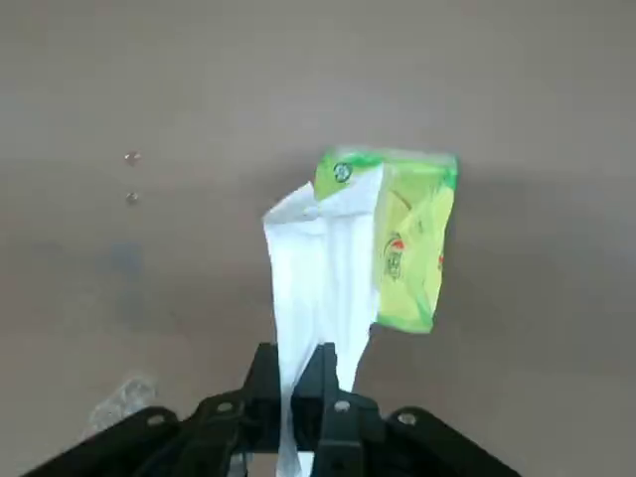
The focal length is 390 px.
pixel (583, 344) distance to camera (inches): 13
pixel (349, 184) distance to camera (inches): 11
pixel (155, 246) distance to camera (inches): 14
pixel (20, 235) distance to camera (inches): 15
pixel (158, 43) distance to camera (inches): 13
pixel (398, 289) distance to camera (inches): 11
